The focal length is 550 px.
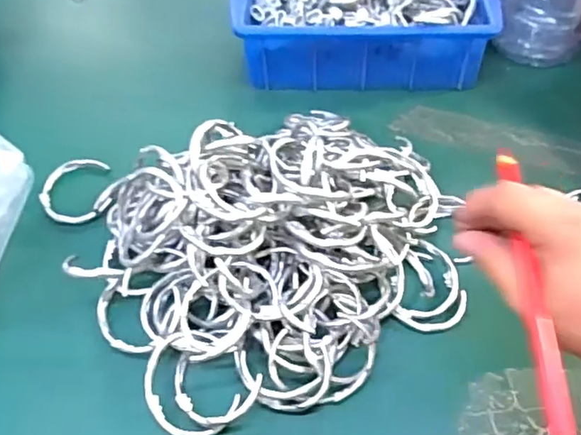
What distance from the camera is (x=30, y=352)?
15.08 inches

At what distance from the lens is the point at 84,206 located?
18.82 inches

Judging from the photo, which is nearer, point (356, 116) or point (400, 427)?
point (400, 427)

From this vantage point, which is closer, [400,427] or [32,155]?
[400,427]

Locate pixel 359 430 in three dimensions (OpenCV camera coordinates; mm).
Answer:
(43, 133, 341)

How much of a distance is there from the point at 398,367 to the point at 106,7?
53.7 centimetres

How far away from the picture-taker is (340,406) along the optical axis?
1.146ft

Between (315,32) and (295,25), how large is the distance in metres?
0.019

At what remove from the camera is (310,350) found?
346 mm

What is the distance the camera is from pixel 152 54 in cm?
62.4

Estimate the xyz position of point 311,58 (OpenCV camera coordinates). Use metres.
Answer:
(0.020, -0.147, 0.516)

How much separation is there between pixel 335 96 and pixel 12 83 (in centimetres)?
32.2

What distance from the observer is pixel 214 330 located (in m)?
0.378

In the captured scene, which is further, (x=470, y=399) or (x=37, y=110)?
(x=37, y=110)

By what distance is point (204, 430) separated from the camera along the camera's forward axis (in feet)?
1.111

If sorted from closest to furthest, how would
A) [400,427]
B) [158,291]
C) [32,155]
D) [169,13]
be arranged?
[400,427]
[158,291]
[32,155]
[169,13]

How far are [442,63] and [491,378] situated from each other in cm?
29.4

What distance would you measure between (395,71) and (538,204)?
28.0cm

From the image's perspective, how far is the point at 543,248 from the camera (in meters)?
0.271

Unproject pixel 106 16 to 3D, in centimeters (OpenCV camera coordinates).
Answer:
(-20.9, -23.0, 65.3)

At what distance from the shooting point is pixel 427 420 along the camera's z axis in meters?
0.342

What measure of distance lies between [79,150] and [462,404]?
1.285 feet

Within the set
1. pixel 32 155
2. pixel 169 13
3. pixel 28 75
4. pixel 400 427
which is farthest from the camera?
pixel 169 13
